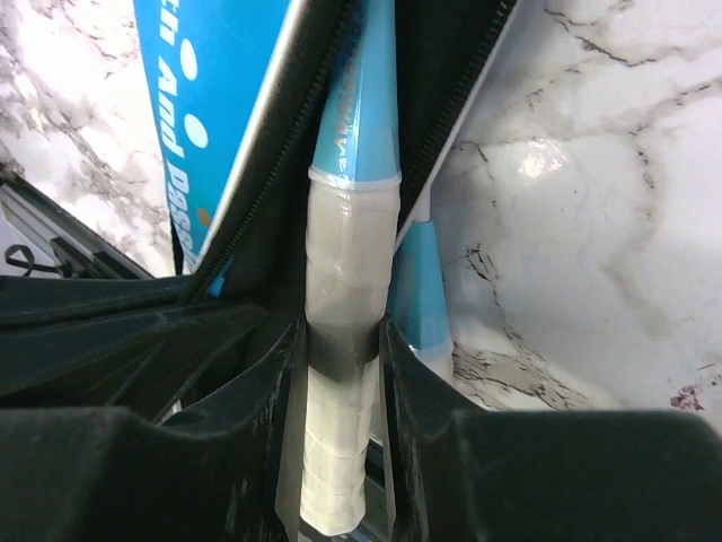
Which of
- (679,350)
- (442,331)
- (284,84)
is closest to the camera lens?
(284,84)

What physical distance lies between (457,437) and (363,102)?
0.276 ft

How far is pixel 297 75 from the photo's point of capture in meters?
0.095

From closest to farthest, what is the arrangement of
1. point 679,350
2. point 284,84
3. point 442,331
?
point 284,84 → point 679,350 → point 442,331

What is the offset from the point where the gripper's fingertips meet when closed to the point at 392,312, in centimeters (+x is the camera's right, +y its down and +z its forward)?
(1.6, -0.6, 0.7)

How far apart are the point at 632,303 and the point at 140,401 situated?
0.543 feet

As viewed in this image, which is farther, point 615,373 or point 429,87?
point 615,373

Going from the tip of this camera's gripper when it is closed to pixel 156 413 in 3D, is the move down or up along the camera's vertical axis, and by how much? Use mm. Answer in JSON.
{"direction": "down", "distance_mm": 33}

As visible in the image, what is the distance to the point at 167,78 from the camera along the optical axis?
15.4 centimetres

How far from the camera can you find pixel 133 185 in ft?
0.986

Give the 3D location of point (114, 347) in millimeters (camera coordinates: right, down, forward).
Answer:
(-75, 22, 132)

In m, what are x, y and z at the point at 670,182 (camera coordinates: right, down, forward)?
(0.073, -0.022, 0.104)

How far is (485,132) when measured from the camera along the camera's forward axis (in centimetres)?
12.9

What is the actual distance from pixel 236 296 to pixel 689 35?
5.61 inches

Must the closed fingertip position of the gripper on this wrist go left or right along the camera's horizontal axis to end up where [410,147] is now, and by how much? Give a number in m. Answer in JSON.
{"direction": "right", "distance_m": 0.018}

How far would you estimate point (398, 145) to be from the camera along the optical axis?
0.388 ft

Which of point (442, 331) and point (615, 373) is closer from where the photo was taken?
point (615, 373)

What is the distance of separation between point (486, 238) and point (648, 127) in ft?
0.175

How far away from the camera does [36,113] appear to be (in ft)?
1.221

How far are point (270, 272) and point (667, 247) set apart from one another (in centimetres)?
11.8

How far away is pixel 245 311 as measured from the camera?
156 mm

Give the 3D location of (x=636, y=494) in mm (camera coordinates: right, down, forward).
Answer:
(19, 15, 30)

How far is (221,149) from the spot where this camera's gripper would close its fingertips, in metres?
0.075

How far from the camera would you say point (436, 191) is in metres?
0.148

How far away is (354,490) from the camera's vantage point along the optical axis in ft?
0.558

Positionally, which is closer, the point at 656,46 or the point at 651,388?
the point at 656,46

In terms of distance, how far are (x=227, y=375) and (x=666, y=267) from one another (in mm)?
163
